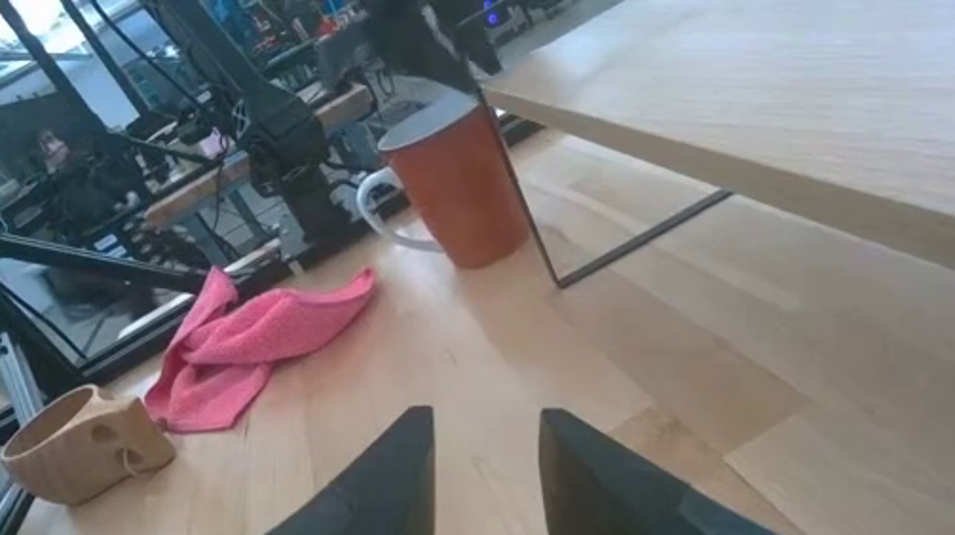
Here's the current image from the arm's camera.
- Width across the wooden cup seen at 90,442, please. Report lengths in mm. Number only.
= 121
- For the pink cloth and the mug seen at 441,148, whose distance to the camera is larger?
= pink cloth
